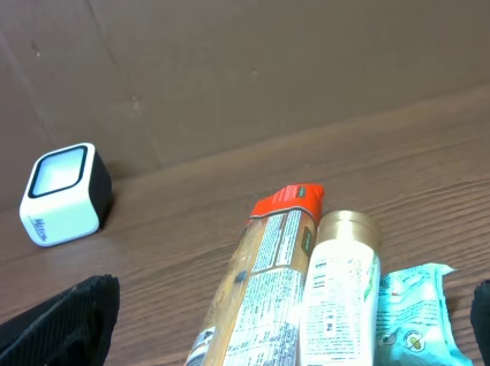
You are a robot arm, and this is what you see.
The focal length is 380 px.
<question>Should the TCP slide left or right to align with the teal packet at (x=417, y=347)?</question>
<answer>Right.</answer>
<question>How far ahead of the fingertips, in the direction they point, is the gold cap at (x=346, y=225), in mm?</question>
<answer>Around 150 mm forward.</answer>
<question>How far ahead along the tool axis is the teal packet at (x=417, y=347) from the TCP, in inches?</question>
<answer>That'd be 3.6 in.</answer>
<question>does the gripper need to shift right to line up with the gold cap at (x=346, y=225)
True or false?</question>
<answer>True.</answer>
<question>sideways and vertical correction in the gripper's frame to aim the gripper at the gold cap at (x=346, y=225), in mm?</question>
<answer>It's 35 mm right and 80 mm down.</answer>
